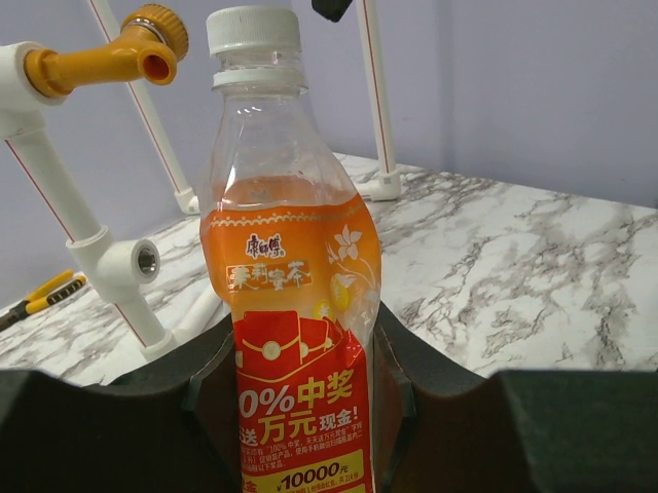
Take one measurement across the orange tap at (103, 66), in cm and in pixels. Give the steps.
Actual size ≈ 9.9 cm
Edge pixels: (40, 92), (186, 32)
Apparent size = √((186 − 40)² + (92 − 32)²) = 158 px
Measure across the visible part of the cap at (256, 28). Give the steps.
Actual size ≈ 2.7 cm
Edge pixels: (208, 31), (298, 27)
Apparent size = √((298 − 208)² + (31 − 27)²) = 90 px
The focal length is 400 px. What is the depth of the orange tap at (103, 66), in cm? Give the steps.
Distance = focal length × actual size / apparent size = 400 × 9.9 / 158 = 25.1 cm
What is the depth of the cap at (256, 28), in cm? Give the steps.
Distance = focal length × actual size / apparent size = 400 × 2.7 / 90 = 12.0 cm
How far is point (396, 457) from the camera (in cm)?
7.2
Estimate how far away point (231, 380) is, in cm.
9.4
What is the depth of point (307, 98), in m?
0.92
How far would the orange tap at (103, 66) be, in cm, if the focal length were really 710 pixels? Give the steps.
Distance = focal length × actual size / apparent size = 710 × 9.9 / 158 = 44.5 cm
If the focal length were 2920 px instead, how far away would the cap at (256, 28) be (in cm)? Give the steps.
Distance = focal length × actual size / apparent size = 2920 × 2.7 / 90 = 87.6 cm
